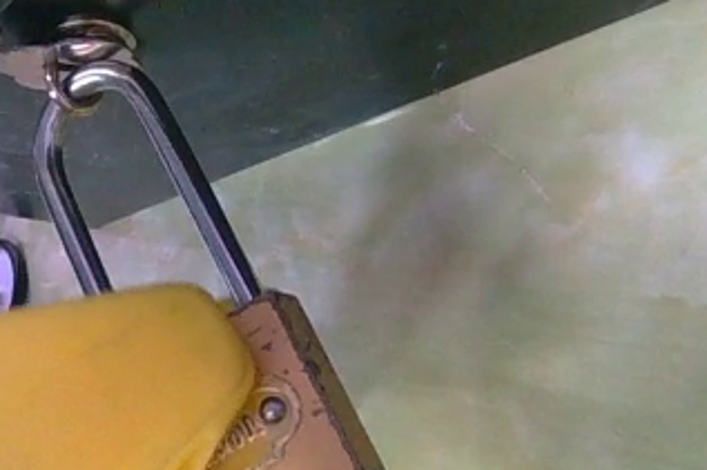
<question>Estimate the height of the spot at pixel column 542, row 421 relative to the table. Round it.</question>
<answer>It's 0 cm up.</answer>
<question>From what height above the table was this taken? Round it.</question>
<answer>It's 11 cm up.</answer>
